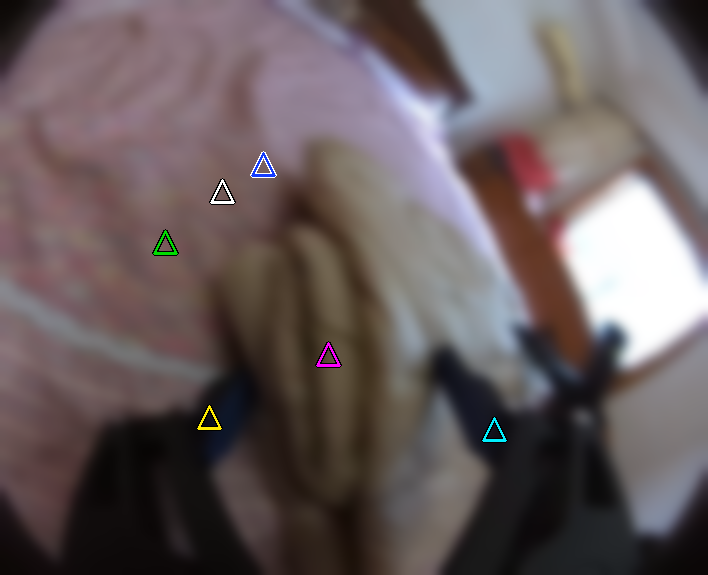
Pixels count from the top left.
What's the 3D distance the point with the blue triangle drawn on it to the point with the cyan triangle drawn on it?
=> Best guess: 16.4 cm.
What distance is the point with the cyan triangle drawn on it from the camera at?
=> I'd estimate 6.3 cm.
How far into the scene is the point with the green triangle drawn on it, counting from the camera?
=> Approximately 7.9 cm.
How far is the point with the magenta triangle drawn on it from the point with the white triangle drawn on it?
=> They're about 8.6 cm apart.
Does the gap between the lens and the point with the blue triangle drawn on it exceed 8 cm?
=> yes
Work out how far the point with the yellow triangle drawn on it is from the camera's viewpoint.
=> Its depth is about 6.1 cm.
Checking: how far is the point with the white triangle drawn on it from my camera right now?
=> Depth: 10.8 cm.
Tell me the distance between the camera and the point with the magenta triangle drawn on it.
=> I'd say 8.4 cm.
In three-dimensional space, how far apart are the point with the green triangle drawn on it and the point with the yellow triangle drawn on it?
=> Looks like 6.1 cm.
